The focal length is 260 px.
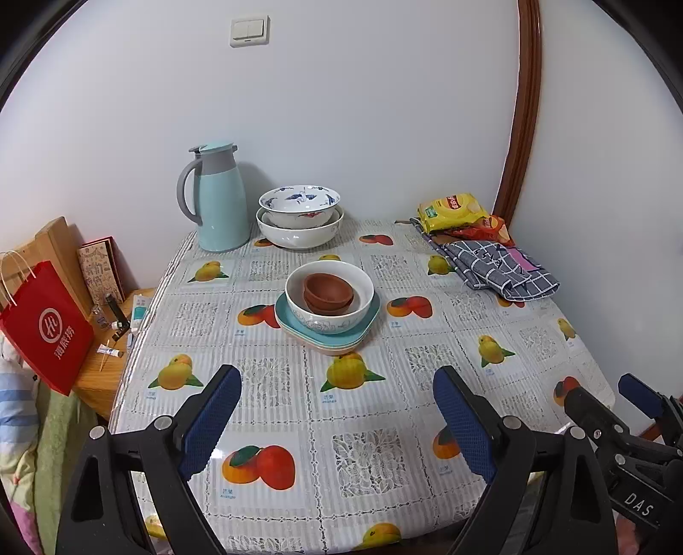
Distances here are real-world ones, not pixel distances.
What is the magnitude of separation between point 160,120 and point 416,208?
75.3 cm

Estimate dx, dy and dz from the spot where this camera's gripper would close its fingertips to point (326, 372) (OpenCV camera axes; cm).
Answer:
(-1.3, 6.5, 20.8)

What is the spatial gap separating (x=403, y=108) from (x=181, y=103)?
21.76 inches

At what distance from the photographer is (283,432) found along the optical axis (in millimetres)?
269

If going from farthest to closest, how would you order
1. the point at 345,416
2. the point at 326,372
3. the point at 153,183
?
1. the point at 153,183
2. the point at 326,372
3. the point at 345,416

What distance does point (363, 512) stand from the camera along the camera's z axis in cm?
20.3

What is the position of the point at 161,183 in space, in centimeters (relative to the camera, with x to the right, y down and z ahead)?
(-46.1, -29.8, 52.8)

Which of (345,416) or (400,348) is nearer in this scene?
(345,416)

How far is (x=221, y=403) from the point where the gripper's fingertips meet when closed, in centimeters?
6.1

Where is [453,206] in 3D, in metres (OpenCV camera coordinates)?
(0.303, -0.234, 0.606)

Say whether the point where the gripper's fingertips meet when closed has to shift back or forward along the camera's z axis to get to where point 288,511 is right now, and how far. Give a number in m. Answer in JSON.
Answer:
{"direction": "forward", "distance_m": 0.068}

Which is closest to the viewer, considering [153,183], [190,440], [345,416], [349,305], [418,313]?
[190,440]

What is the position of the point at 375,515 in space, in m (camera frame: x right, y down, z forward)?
(0.039, 0.226, 0.200)

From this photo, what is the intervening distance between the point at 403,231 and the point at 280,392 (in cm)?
52.7

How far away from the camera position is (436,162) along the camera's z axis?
63.9cm

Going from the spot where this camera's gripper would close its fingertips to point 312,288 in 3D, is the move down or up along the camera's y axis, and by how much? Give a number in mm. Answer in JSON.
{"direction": "up", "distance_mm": 47}

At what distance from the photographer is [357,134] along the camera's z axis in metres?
0.564

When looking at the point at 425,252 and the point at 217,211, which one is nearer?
the point at 217,211

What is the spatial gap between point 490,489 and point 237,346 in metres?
0.362

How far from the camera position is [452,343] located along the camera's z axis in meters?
0.387

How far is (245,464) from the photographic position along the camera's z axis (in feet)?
0.765

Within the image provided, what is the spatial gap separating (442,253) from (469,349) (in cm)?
27.5

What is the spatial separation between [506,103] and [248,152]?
77.7cm

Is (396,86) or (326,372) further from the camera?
(396,86)

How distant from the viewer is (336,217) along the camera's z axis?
0.569m

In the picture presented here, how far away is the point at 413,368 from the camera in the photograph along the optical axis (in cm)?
35.0

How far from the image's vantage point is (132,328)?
51.8cm
